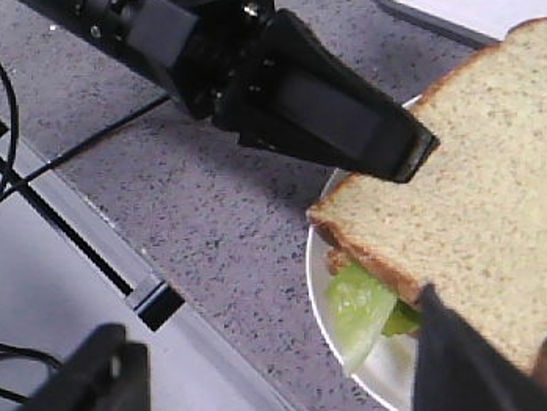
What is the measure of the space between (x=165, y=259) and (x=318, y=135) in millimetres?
142

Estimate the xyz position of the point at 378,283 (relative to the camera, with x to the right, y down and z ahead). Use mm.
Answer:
(39, 29, 289)

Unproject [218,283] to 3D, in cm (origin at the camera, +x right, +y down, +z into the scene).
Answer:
(-2.7, 3.8, 37.8)

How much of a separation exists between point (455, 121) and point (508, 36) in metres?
0.055

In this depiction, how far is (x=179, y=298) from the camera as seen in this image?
0.389 metres

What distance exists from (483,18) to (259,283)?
7.45 inches

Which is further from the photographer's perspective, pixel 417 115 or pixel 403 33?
pixel 403 33

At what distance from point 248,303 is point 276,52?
132mm

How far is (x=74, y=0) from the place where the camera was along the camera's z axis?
0.967 ft

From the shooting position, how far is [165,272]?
394 mm

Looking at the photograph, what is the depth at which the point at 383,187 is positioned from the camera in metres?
0.295

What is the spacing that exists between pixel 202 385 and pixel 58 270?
1.342ft

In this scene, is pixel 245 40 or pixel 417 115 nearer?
pixel 245 40

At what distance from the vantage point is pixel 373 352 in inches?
12.60

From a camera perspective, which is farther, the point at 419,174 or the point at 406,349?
the point at 406,349

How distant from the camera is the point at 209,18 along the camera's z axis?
274mm

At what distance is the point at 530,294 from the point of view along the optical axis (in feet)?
0.793

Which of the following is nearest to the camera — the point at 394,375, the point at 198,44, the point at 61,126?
the point at 198,44

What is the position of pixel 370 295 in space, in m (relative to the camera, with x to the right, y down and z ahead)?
(0.037, 0.034, 0.294)

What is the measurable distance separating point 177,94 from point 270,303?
0.385 feet

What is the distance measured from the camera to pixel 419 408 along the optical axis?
114mm

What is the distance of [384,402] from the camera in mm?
293

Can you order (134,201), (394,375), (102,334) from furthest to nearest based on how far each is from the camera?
(134,201) > (394,375) > (102,334)
